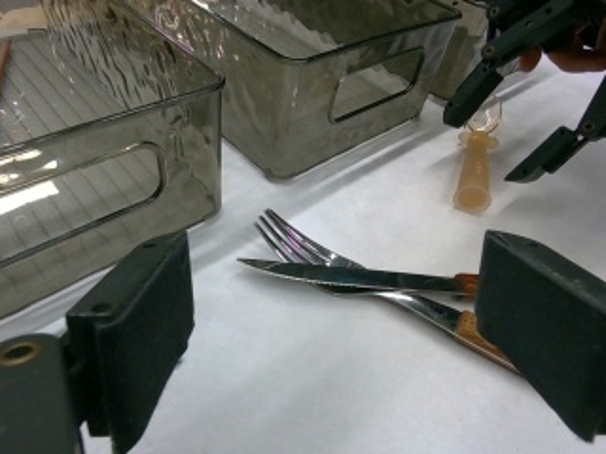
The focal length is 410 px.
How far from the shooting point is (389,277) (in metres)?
0.197

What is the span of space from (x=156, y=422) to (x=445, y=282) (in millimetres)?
139

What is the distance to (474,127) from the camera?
1.026ft

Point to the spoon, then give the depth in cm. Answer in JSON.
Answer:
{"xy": [474, 180], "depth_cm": 24.8}

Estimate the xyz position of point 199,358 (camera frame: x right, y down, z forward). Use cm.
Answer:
(-4.2, 5.4, 16.7)

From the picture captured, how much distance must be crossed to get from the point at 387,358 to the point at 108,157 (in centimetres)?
13.9

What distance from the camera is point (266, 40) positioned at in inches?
14.72

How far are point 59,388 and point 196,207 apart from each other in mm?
154

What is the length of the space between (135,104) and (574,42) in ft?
0.895

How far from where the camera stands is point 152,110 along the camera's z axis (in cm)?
15.0

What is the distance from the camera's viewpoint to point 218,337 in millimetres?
175

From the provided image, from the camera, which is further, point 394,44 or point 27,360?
point 394,44

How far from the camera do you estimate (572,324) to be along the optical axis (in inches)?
2.84

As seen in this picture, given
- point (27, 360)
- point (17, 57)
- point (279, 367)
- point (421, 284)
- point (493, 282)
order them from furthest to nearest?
point (17, 57), point (421, 284), point (279, 367), point (493, 282), point (27, 360)

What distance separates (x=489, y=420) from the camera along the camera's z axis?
165mm

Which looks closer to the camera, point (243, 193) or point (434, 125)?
point (243, 193)

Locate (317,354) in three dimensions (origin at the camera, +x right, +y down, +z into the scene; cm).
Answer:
(0.6, 5.5, 17.5)

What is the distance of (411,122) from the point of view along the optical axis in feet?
1.029
